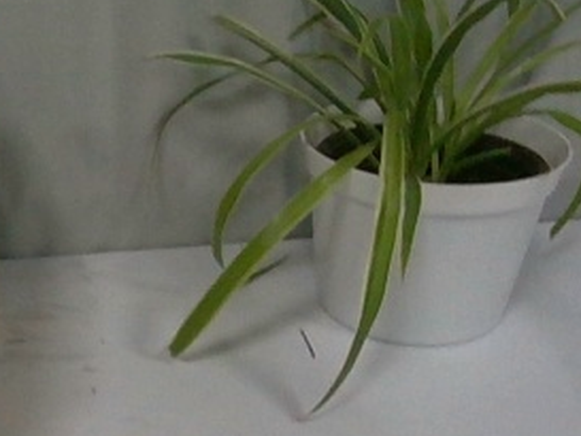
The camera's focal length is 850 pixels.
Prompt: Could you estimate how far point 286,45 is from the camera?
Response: The camera is 67.2 centimetres from point 286,45.

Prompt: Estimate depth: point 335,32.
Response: Looks like 66.5 centimetres.

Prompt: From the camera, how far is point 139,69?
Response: Maybe 65.2 centimetres.

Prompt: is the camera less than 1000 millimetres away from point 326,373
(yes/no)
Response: Yes

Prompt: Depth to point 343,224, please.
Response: Estimated at 60.9 centimetres.

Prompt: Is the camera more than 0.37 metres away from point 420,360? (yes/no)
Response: Yes

